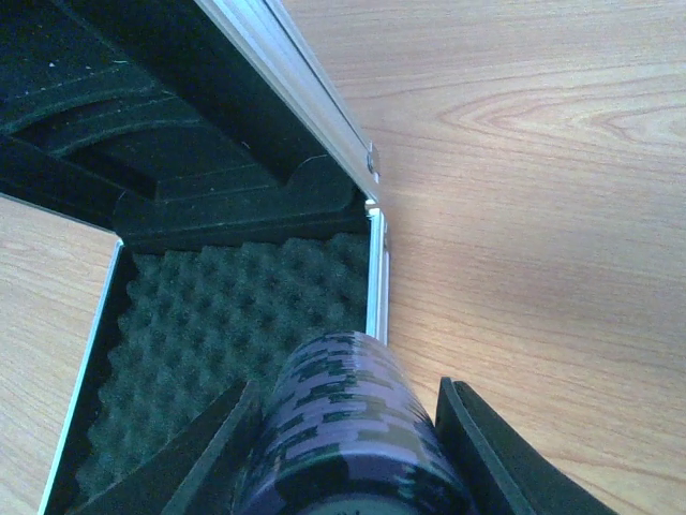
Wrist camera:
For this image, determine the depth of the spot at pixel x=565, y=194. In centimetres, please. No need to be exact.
Roughly 24 cm.
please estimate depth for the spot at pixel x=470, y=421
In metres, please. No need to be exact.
Roughly 0.07 m.
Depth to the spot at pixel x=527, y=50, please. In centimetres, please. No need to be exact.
Roughly 29 cm.
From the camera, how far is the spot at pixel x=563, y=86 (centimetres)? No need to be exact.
Roughly 27 cm.
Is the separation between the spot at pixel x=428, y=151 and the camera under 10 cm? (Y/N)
N.
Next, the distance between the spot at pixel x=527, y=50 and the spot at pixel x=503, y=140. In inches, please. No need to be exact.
Roughly 3 in.
